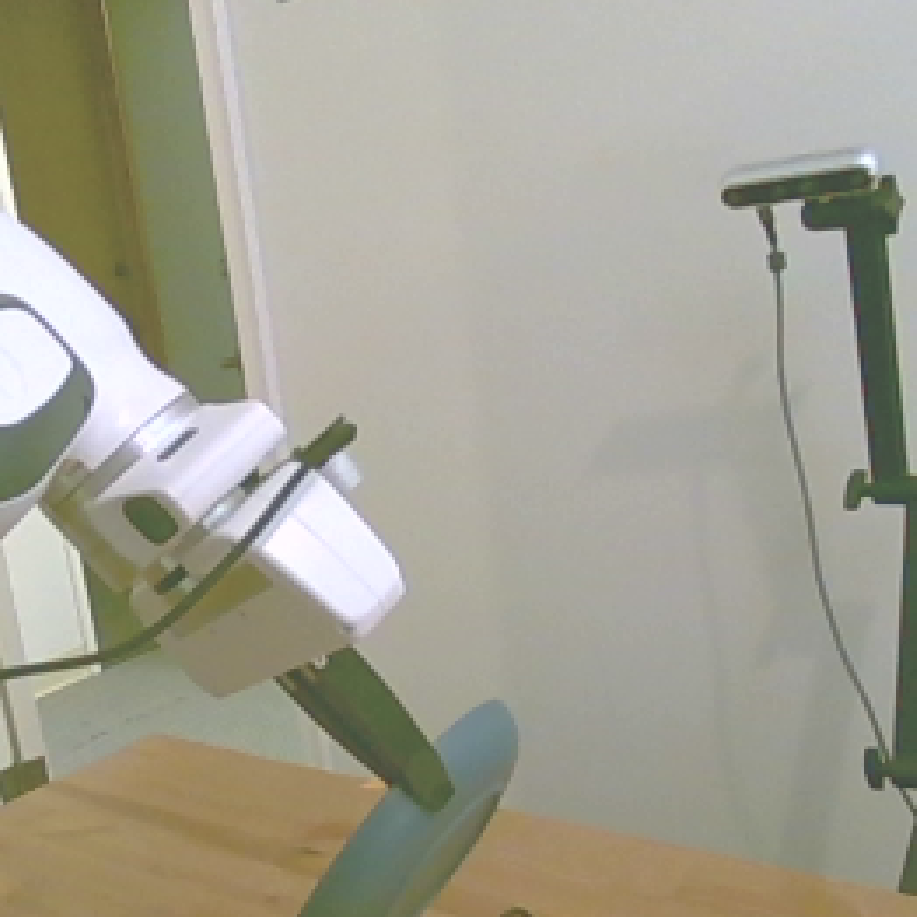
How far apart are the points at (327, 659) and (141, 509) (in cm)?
11.5
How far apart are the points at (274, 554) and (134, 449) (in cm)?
8.8
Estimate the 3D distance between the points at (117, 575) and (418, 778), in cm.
17.1
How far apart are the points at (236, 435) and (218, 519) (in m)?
0.036
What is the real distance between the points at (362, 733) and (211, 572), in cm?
10.5
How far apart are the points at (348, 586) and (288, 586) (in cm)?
2.7
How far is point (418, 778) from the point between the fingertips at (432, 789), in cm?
1.6
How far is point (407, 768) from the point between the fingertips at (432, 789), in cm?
2.3
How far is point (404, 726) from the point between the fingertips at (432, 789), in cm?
3.8
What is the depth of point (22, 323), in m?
0.553
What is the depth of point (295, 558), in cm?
55.5
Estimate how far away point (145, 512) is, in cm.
57.7
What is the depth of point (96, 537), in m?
0.609
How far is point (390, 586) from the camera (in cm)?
57.1
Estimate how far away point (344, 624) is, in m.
0.563
